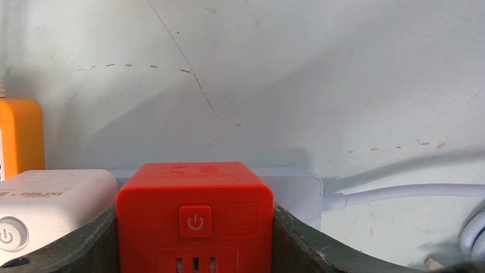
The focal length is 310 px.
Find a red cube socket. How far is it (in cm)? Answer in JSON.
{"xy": [196, 206], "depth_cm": 10.9}
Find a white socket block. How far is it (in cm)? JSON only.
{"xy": [7, 220], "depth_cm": 11.9}
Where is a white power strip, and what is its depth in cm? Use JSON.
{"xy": [296, 185], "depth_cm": 17.3}
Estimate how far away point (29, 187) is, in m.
0.135
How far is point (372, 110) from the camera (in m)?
0.189
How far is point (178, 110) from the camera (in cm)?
19.2
